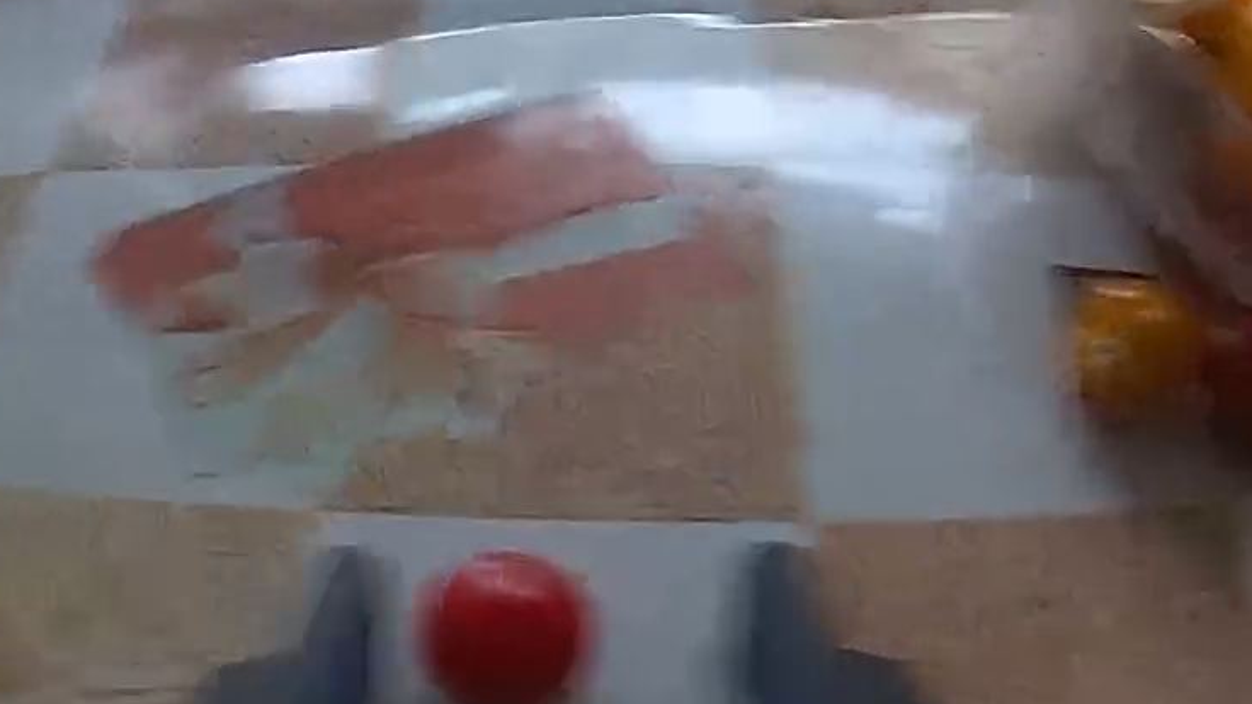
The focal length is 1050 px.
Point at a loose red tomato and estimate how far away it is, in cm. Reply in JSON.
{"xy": [507, 635], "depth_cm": 11.1}
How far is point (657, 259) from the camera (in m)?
0.161
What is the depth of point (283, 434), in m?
0.146
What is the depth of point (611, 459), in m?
0.140
